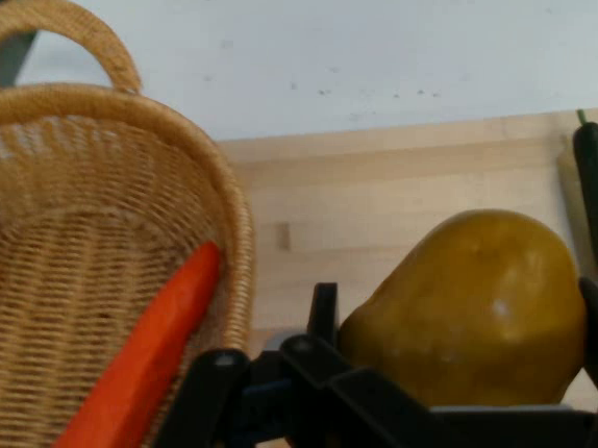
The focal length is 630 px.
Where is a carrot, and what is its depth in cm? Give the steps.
Location: (141, 364)
Edge pixels: (127, 341), (176, 374)
Apparent span = √((176 − 127)² + (374 − 341)²) = 59 px
True span ≈ 3.1 cm
Depth = focal length × true span / apparent span = 630 × 3.1 / 59 = 33.1 cm
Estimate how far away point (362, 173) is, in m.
0.41
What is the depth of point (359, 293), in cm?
36.6
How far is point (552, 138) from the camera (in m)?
0.41
